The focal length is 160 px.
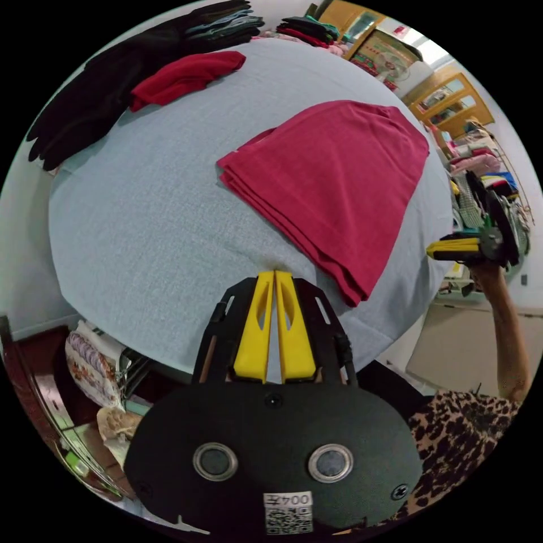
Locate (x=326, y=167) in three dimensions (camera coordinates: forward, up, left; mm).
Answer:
(193, 157, -78)

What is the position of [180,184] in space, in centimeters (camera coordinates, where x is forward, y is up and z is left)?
(16.4, 11.6, 11.9)

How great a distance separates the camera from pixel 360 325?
0.220 meters

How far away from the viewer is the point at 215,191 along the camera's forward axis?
0.175m

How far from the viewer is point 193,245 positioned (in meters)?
0.173

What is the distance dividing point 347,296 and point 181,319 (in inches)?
8.20

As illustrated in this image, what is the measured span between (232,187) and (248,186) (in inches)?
0.77

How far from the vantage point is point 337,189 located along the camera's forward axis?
0.193 metres

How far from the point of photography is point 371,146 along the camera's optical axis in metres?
0.216

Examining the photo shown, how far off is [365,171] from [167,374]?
1395mm

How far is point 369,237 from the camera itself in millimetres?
208

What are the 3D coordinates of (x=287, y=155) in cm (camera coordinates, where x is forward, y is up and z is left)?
(18.3, 16.5, -2.0)

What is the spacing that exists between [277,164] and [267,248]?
11.4cm

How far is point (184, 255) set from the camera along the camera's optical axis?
6.75 inches

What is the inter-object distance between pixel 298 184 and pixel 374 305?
8.46 inches

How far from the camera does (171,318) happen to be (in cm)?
16.9

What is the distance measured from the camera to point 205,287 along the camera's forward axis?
0.585 ft

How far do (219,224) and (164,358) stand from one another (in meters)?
0.189
